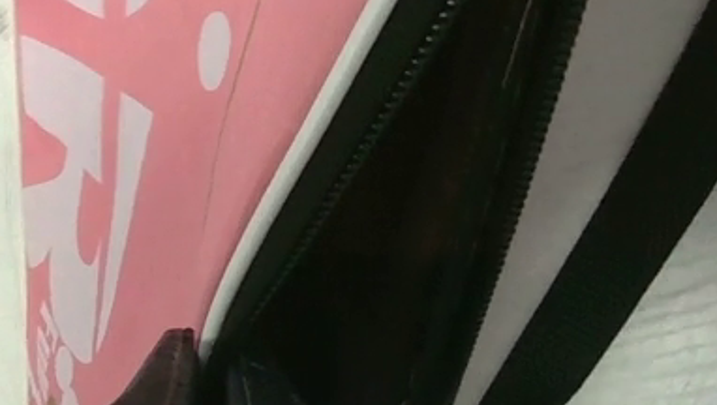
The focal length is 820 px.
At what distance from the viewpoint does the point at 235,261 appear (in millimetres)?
122

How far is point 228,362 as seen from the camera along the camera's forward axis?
12.6cm

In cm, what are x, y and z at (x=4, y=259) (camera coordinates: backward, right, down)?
(-31.7, -14.5, 2.3)

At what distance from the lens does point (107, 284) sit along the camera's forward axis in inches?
10.59

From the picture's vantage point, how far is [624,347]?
203mm

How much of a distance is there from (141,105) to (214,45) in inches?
1.54

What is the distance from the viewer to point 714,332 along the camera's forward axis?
0.19 m

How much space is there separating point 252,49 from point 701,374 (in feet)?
0.42

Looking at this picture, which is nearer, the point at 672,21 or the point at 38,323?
the point at 672,21

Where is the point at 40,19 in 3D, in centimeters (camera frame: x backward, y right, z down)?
(-26.5, -10.7, -6.2)

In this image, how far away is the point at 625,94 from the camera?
18.9cm

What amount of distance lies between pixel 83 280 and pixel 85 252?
0.01 meters

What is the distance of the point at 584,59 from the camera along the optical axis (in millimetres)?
191

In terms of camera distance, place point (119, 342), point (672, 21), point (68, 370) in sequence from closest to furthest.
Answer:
point (672, 21)
point (119, 342)
point (68, 370)

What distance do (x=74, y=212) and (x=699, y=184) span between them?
0.19m

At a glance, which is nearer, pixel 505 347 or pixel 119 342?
pixel 505 347

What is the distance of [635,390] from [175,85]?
0.14 meters

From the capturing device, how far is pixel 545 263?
204mm

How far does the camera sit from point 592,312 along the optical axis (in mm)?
203

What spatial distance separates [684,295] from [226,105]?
119 mm

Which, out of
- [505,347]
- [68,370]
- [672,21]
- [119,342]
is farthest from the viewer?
[68,370]

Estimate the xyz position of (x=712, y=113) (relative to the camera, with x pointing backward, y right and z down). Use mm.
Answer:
(-181, 71, -18)

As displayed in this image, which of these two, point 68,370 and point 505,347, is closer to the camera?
point 505,347
